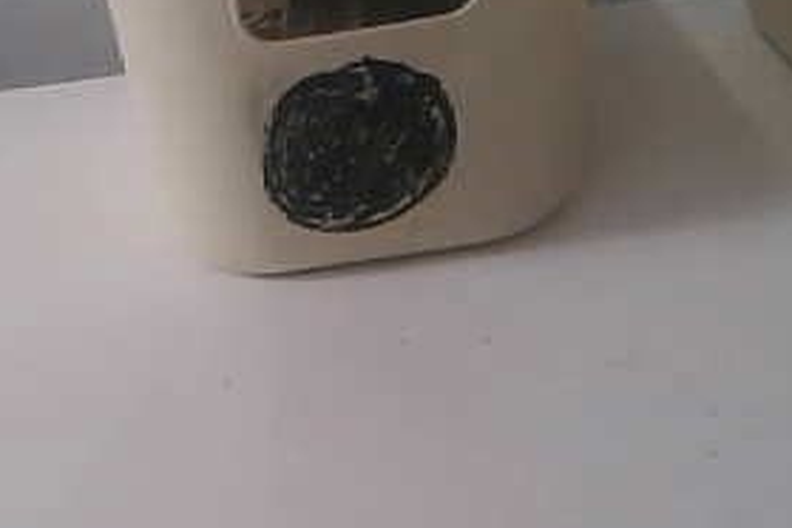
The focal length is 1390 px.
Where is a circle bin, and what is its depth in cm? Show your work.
Position in the image: (353, 49)
Opposite edges: (117, 26), (586, 26)
Size in pixels = 586 - 117 = 469 px
True size ~ 15.8 cm
Depth = focal length * true size / size in pixels = 1390 * 15.8 / 469 = 46.8 cm
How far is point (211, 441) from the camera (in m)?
0.439
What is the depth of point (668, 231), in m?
0.504
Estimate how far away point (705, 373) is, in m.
0.431
